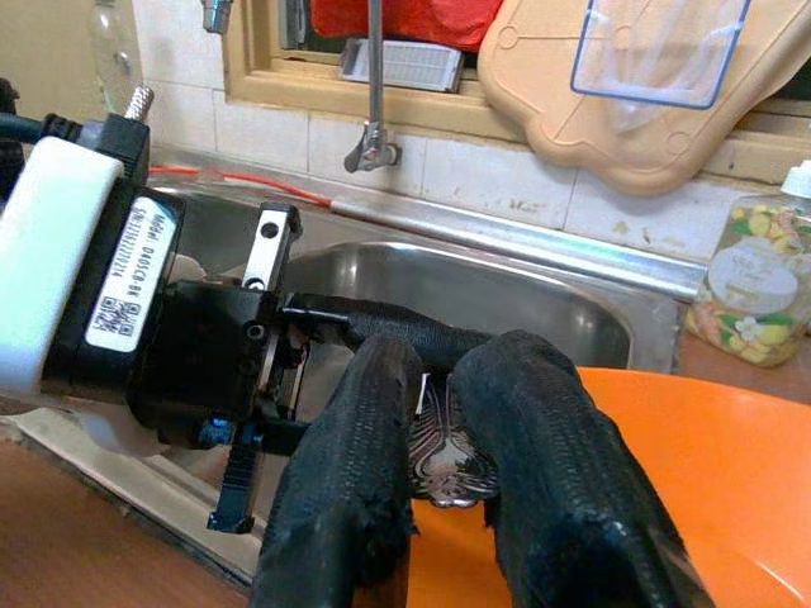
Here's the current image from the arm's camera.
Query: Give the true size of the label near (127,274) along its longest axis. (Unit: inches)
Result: It comes to about 1.2 inches.
